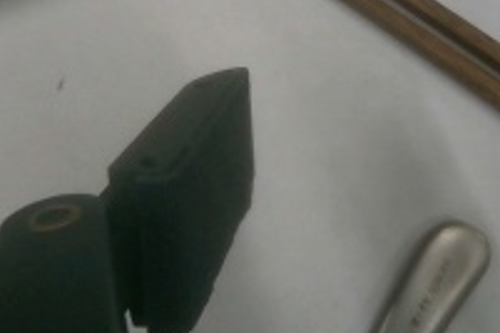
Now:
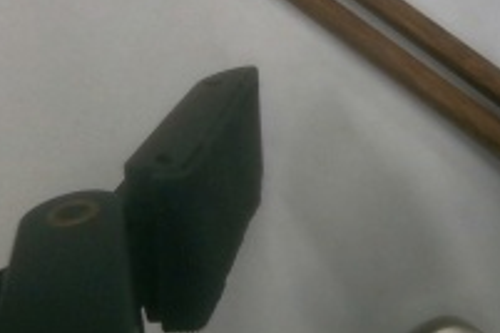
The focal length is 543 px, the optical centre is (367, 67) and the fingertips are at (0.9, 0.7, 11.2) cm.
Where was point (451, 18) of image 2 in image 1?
out of view
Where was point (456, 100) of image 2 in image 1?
[454, 57]
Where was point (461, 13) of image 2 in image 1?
out of view
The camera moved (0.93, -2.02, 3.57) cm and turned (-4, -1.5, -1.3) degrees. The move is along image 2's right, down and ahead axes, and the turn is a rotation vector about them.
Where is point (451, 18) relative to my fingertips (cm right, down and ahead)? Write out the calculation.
In image 1: out of view, so can't triangulate
Depth by eye ≈ 12.5 cm
Right of the camera = (x − centre x) × depth ÷ focal length = (451 − 367) × 12.5 ÷ 543 = 1.9 cm
Down from the camera = (y − centre y) × depth ÷ focal length = (18 − 67) × 12.5 ÷ 543 = -1.1 cm
From the fingertips = (right, down, depth) − fingertips = (1.9, -1.1, 12.5) − (0.9, 0.7, 11.2) = (1.0, -1.8, 1.3) cm
Is that point where the fingertips would close? no
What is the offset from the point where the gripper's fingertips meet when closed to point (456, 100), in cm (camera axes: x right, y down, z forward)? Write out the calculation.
In image 1: (454, 57)
Lens distortion: small
With the camera's turn undone = (454, 57) rotated by (4, 1.5, 1.3) degrees = (470, 21)
Parallax in y = 21 − 100 = -79 px
Pixels from centre = 21 − 67 = -46 px
Depth = (focal length × move down − pixels from centre × move ahead) ÷ parallax = (543 × (-2.02) − (-46) × 3.57) ÷ (-79) = (-1096.86 − (-164.22)) ÷ (-79) = -932.64 ÷ (-79) = 11.8 cm
Right of the camera = (x − centre x) × depth ÷ focal length = (456 − 367) × 11.8 ÷ 543 = 1.9 cm
Down from the camera = (y − centre y) × depth ÷ focal length = (100 − 67) × 11.8 ÷ 543 = 0.7 cm
From the fingertips = (right, down, depth) − fingertips = (1.9, 0.7, 11.8) − (0.9, 0.7, 11.2) = (1.0, 0.0, 0.6) cm
Is that point where the fingertips would close? maybe
